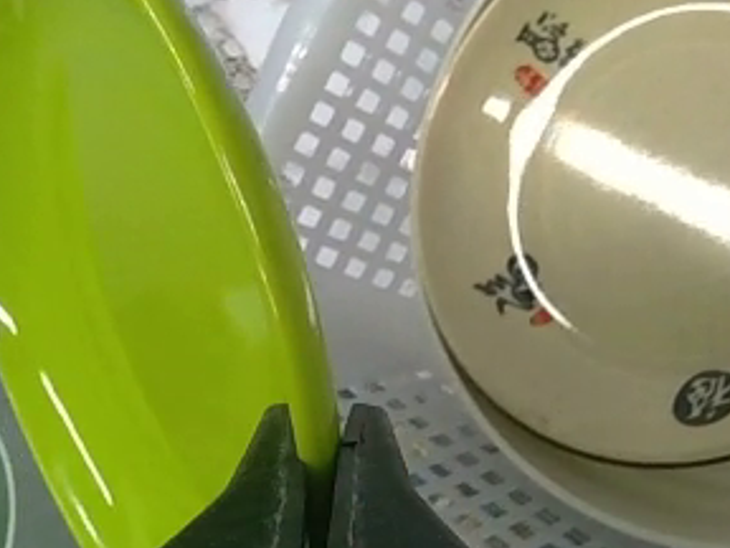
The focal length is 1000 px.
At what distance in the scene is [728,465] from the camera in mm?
246

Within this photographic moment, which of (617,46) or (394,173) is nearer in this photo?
(617,46)

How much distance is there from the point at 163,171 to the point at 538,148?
14.9cm

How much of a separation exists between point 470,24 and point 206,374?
0.553 feet

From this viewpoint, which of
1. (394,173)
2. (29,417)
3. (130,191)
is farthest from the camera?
(394,173)

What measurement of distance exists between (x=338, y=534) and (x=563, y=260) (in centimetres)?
20.4

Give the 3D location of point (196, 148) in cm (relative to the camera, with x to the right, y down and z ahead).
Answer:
(-2.8, -2.1, 16.8)

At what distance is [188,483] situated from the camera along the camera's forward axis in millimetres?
203

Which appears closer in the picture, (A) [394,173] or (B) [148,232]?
(B) [148,232]

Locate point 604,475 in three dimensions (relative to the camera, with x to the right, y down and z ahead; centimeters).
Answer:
(6.4, 5.4, 26.5)

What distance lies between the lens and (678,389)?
259 millimetres

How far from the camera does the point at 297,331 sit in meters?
0.12

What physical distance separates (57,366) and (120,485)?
1.24 inches

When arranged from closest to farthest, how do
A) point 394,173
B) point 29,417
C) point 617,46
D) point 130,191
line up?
point 130,191 → point 29,417 → point 617,46 → point 394,173

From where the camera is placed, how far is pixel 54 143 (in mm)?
207

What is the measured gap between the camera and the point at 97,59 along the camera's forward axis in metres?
0.18

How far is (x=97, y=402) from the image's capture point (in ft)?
0.73

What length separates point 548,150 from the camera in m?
0.30

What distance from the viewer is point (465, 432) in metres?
0.32

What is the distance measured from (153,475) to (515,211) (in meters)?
0.14

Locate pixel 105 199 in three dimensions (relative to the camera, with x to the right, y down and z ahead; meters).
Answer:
(-0.053, -0.015, 0.203)

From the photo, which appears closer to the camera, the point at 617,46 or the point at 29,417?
the point at 29,417

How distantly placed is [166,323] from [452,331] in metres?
0.12
